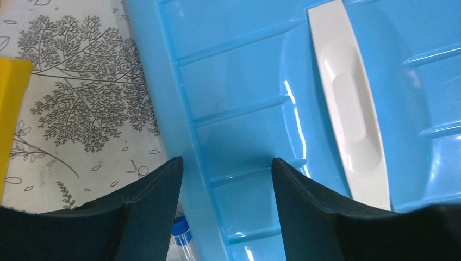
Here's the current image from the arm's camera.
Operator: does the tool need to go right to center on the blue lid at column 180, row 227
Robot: no
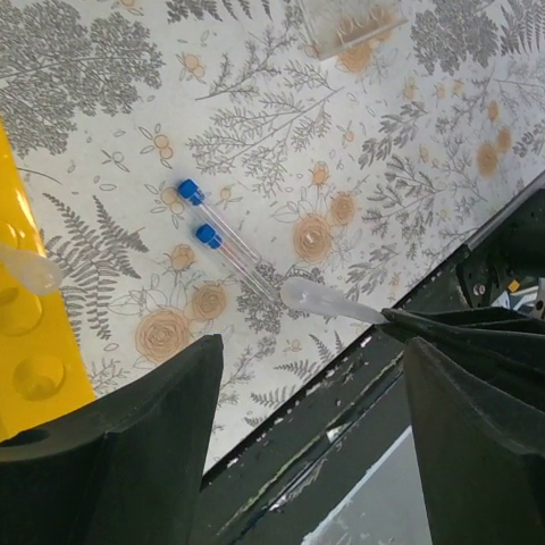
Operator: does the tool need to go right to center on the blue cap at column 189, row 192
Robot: no
